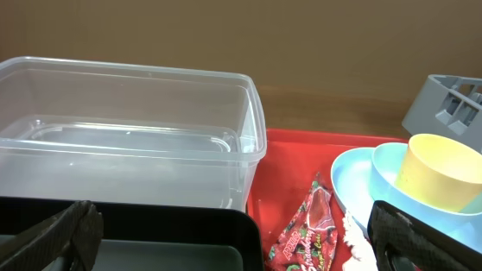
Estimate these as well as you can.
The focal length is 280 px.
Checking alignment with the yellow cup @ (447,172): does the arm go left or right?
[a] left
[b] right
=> b
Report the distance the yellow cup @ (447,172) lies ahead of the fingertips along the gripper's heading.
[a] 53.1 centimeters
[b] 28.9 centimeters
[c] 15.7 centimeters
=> c
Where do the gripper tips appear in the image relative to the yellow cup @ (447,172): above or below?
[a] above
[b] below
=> b
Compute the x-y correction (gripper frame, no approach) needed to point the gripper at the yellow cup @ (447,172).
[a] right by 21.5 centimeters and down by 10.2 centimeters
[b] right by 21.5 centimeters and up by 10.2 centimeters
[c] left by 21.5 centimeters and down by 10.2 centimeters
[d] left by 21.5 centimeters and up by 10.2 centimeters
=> a
